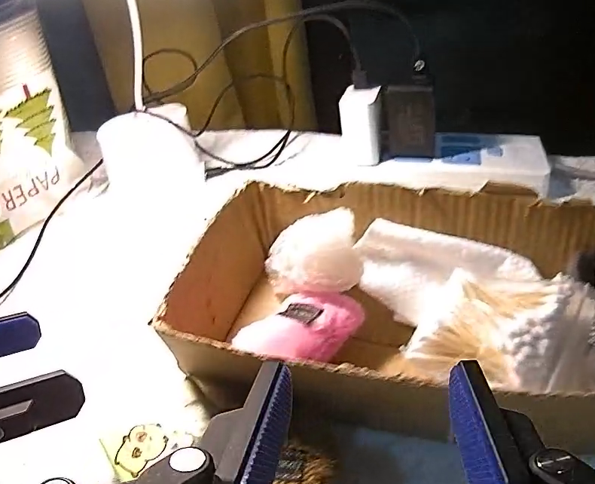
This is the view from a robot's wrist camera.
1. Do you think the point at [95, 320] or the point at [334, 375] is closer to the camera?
the point at [334, 375]
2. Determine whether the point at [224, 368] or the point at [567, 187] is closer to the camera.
the point at [224, 368]
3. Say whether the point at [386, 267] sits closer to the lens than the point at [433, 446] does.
no
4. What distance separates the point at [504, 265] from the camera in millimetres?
around 252 millimetres
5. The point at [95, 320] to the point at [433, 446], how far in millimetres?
around 245 millimetres
